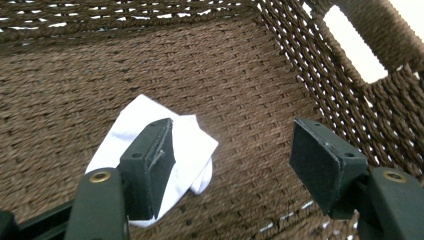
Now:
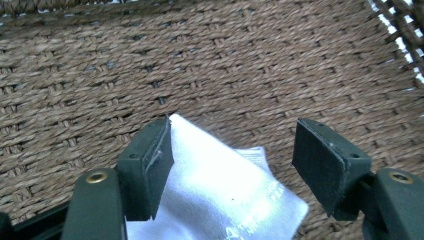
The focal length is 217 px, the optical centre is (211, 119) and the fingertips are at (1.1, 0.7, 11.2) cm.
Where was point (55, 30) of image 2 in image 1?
[64, 47]
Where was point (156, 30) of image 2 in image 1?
[129, 48]
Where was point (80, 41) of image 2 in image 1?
[80, 54]
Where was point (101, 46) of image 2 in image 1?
[94, 57]
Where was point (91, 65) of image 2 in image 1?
[88, 69]
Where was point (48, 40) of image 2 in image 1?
[59, 53]
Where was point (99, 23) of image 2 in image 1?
[92, 43]
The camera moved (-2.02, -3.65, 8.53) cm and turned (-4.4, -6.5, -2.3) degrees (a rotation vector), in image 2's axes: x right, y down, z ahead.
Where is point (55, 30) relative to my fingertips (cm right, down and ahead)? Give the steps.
Match in image 1: (64, 47)
Lens distortion: small
Corrected for the turn = (64, 47) rotated by (4.4, 6.5, 2.3) degrees = (97, 28)
Disparity in x = 97 − 55 = 42 px
Pixels from centre = 97 − 211 = -114 px
Depth = (focal length × move right − pixels from centre × move ahead) / disparity = (217 × (-2.02) − (-114) × 8.53) / 42 = (-438.34 − (-972.42)) / 42 = 534.08 / 42 = 12.7 cm
Right of the camera = (x − centre x) × depth / focal length = (55 − 211) × 12.7 / 217 = -9.1 cm
Down from the camera = (y − centre y) × depth / focal length = (30 − 119) × 12.7 / 217 = -5.2 cm
From the fingertips = (right, down, depth) − fingertips = (-9.1, -5.2, 12.7) − (1.1, 0.7, 11.2) = (-10.2, -5.9, 1.5) cm
If I closed now, would that point be between the fingertips? no
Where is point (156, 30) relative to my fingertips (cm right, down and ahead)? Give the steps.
Match in image 1: (129, 48)
Lens distortion: small
Corrected for the turn = (129, 48) rotated by (4.4, 6.5, 2.3) degrees = (157, 29)
Disparity in x = 157 − 156 = 1 px, too small to triangulate
Depth ≈ 14.4 cm
Right of the camera = (x − centre x) × depth / focal length = (156 − 211) × 14.4 / 217 = -3.6 cm
Down from the camera = (y − centre y) × depth / focal length = (30 − 119) × 14.4 / 217 = -5.9 cm
From the fingertips = (right, down, depth) − fingertips = (-3.6, -5.9, 14.4) − (1.1, 0.7, 11.2) = (-4.7, -6.6, 3.2) cm
If I closed now, would that point be between the fingertips? no
